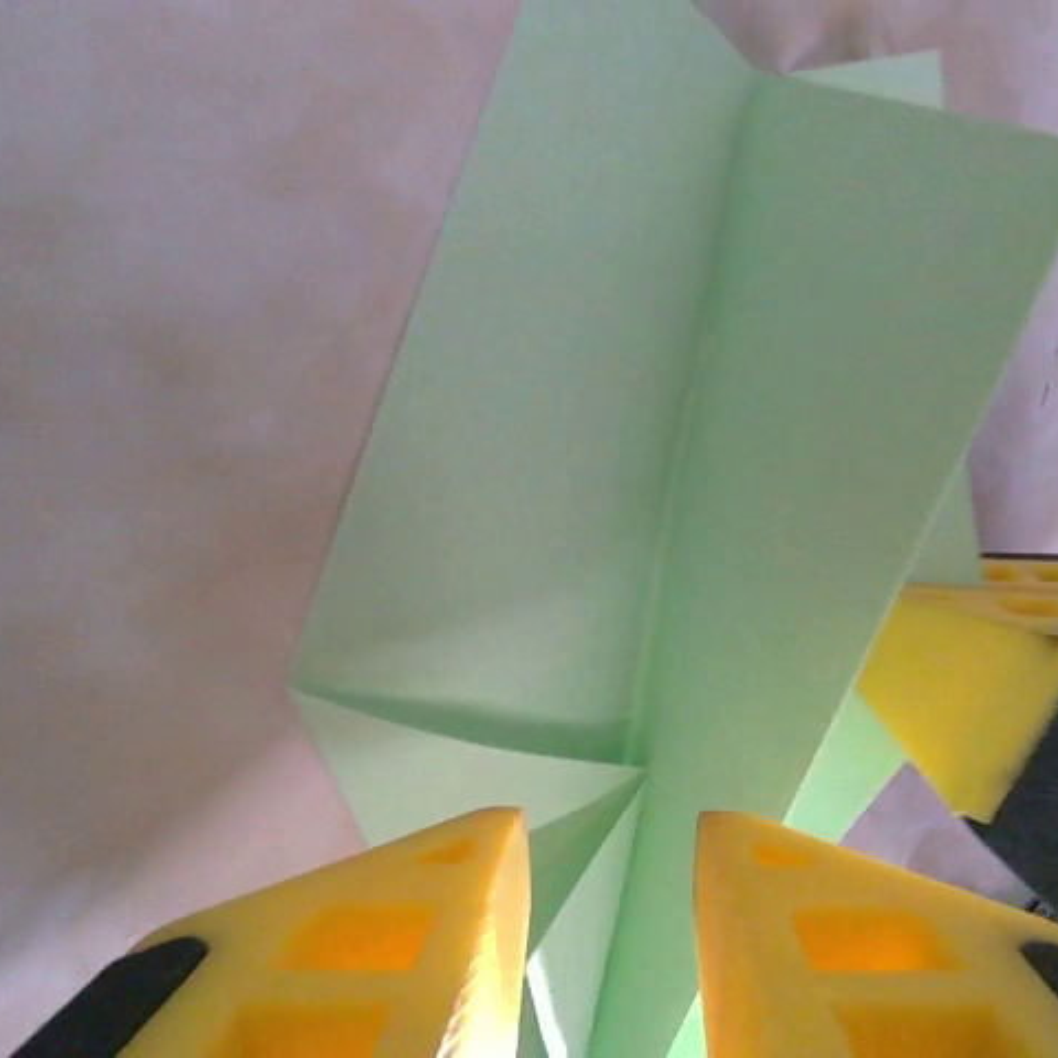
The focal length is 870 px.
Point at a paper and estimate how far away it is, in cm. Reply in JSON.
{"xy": [724, 303], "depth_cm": 12.8}
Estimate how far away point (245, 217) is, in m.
0.084
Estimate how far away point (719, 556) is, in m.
0.128
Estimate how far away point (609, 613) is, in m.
0.134
